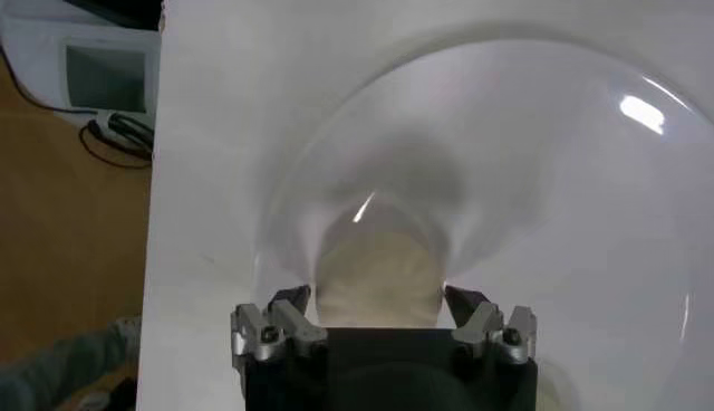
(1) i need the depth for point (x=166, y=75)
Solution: 25.0 centimeters
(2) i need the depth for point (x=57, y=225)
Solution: 104.6 centimeters
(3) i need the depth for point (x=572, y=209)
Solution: 23.7 centimeters
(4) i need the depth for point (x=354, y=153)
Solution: 23.5 centimeters
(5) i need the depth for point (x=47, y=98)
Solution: 78.4 centimeters
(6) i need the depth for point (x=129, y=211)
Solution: 103.5 centimeters
